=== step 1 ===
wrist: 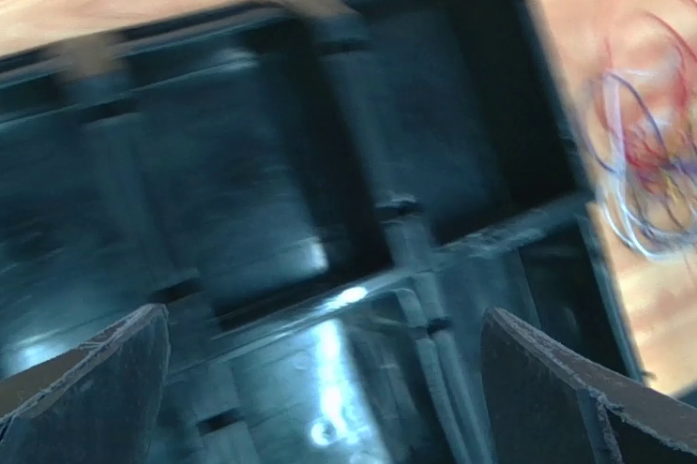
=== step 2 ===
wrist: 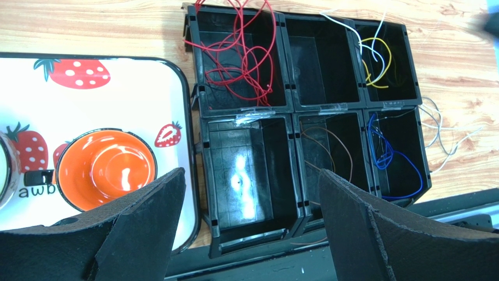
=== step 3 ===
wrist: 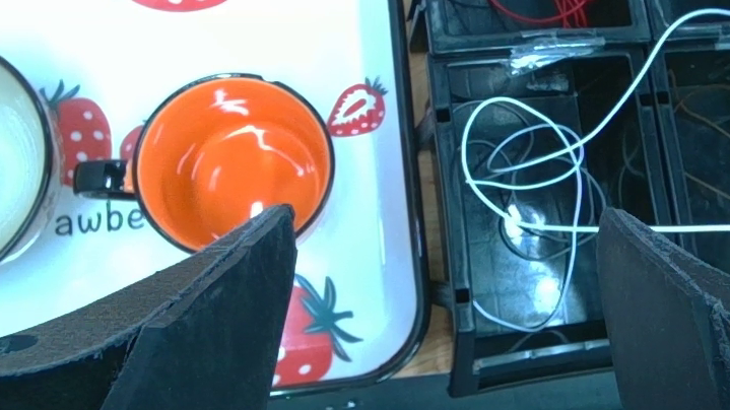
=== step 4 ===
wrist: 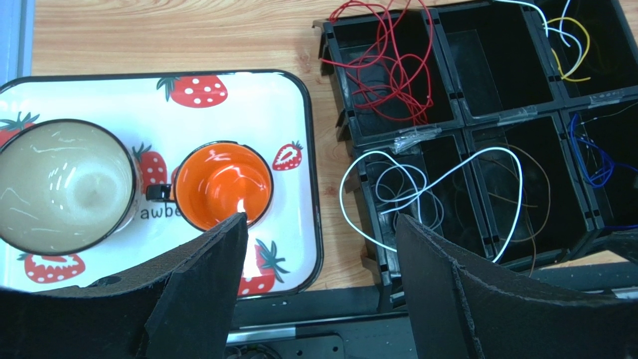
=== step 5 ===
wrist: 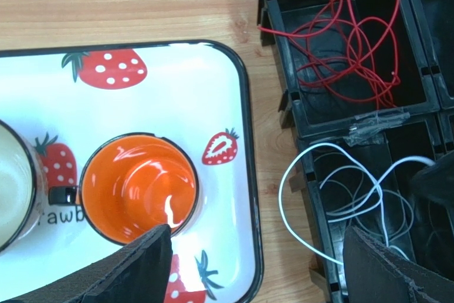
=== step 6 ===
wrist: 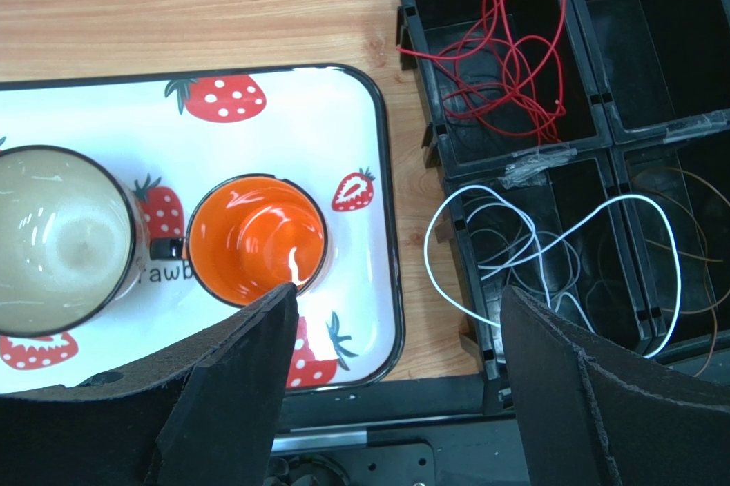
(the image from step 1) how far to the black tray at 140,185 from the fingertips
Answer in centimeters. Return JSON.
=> {"answer_cm": 16.3}
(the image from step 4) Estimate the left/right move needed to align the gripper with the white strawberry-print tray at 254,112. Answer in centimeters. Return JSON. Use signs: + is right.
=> {"right_cm": -8.6}
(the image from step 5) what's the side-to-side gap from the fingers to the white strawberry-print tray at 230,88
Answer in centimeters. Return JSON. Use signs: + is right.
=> {"right_cm": -3.0}
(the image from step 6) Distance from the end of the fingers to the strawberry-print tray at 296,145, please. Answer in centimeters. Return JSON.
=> {"answer_cm": 26.6}
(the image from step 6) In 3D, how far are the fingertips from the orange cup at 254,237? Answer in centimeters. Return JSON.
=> {"answer_cm": 24.1}
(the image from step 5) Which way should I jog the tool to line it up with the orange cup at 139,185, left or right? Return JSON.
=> {"answer": "left"}
